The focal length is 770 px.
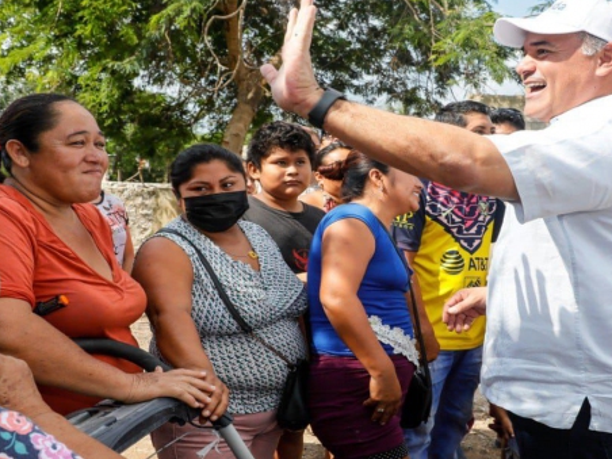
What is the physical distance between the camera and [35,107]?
98.0 inches

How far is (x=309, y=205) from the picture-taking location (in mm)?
4156

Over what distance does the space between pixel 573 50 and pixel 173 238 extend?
1.46m

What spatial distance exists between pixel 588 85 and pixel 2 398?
5.41ft

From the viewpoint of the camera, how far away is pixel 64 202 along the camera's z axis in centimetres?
244

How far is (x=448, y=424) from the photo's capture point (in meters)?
3.84

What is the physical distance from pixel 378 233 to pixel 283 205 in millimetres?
1167

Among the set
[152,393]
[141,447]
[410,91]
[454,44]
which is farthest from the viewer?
[410,91]

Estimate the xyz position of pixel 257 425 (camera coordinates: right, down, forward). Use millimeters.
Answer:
(-173, 707, 2783)

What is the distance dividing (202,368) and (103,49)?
33.4 ft

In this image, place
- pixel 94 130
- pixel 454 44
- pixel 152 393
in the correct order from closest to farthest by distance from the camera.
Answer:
pixel 152 393 < pixel 94 130 < pixel 454 44

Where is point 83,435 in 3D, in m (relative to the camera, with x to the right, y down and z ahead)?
(-0.44, 0.41, 1.54)

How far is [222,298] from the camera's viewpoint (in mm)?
2686

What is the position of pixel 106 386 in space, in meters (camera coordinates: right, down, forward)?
(-0.52, 0.41, 2.02)

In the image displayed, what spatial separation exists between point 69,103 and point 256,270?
883mm

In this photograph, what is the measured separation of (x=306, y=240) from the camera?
3802mm

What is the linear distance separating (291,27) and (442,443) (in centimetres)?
264

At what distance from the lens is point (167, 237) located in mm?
2749

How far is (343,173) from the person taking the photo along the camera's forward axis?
135 inches

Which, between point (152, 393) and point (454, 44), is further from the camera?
point (454, 44)

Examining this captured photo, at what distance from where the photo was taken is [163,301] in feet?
8.45

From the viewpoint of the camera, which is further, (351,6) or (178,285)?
(351,6)

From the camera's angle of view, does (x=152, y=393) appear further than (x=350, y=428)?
No
